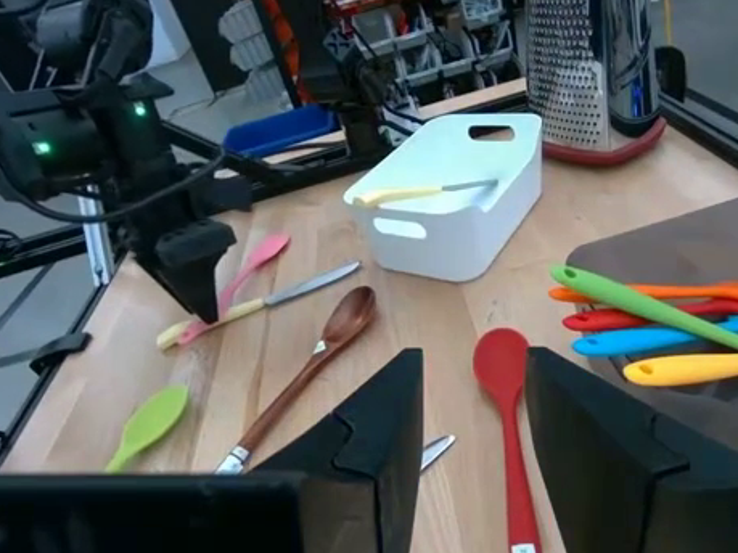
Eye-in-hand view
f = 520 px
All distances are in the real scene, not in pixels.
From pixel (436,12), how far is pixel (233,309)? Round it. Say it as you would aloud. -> two hundred three centimetres
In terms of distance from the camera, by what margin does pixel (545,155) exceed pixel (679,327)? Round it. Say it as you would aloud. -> thirty-four centimetres
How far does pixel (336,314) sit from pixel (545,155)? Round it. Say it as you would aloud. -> thirty-three centimetres
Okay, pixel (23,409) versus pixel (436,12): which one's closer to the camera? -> pixel (23,409)
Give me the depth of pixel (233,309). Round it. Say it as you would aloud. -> fifty-five centimetres
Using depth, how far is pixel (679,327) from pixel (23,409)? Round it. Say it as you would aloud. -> fifty-seven centimetres
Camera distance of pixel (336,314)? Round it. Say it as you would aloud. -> forty-eight centimetres
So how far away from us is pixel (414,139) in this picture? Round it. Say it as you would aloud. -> fifty-eight centimetres
